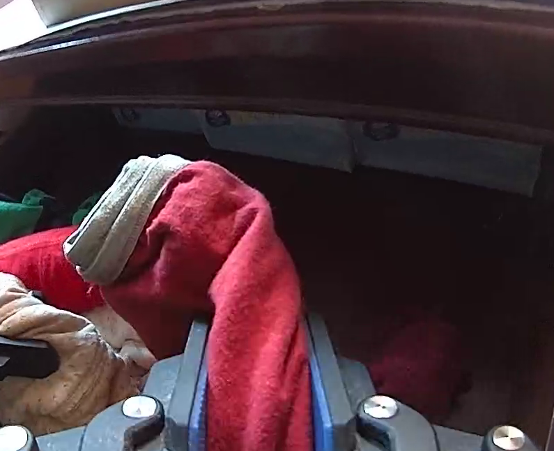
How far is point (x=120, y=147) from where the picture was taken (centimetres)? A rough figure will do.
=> I'd estimate 37 cm.
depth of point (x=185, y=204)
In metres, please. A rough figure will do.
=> 0.11 m.
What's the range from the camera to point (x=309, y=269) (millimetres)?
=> 238 mm, roughly.
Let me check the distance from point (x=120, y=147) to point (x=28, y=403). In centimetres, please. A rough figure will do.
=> Best guess: 27 cm.
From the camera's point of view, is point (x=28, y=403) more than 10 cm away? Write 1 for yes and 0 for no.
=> 1
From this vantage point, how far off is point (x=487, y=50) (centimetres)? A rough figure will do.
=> It's 11 cm away.
